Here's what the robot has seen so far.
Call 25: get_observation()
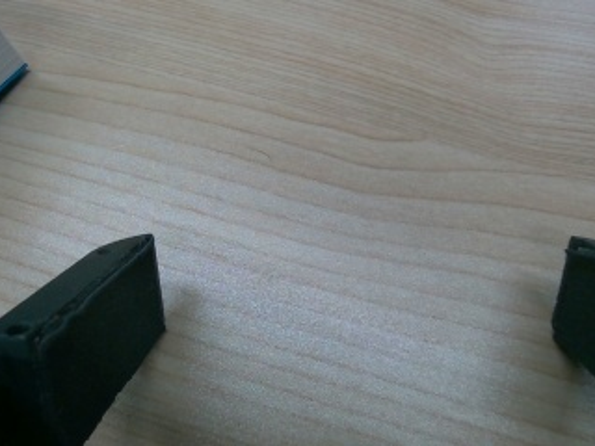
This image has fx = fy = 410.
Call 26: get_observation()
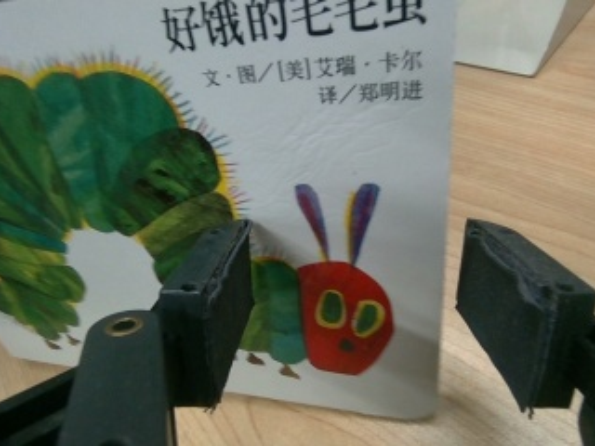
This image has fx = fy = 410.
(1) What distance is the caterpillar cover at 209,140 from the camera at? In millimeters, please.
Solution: 85
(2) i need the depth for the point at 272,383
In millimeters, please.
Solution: 134
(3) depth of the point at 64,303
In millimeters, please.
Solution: 138
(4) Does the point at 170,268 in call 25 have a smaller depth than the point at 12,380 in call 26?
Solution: Yes.
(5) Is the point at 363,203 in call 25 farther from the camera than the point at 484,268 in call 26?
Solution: Yes.
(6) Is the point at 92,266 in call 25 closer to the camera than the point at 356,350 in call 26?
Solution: Yes.
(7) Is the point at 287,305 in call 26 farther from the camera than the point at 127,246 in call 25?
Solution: Yes.
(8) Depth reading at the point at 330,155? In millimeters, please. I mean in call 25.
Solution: 116
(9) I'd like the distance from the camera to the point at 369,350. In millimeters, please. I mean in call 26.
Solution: 115
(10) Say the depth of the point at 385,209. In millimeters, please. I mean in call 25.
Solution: 108
